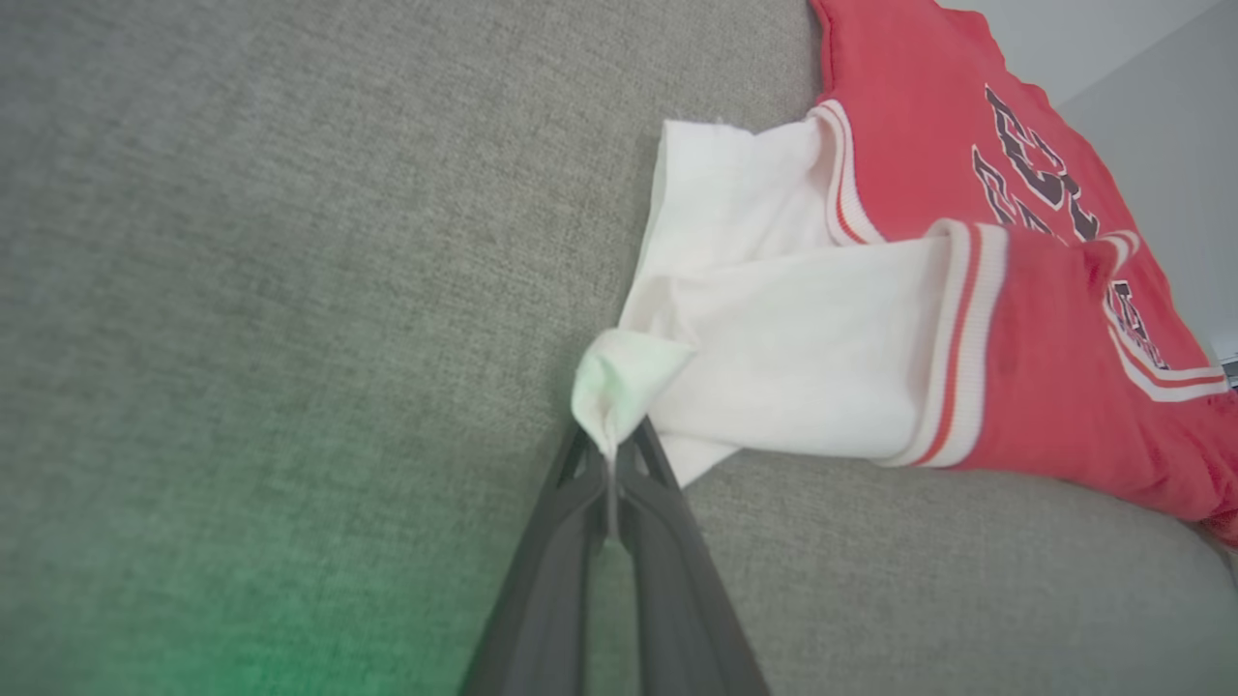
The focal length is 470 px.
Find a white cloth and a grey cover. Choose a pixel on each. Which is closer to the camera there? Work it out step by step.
White cloth: pixel (801, 315), depth ≈ 10.9 cm
Grey cover: pixel (324, 185), depth ≈ 8.5 cm
Comparison: 8.5 < 10.9
Closer: grey cover
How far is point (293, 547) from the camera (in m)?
0.074
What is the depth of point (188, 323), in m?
0.072
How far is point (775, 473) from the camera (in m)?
0.113
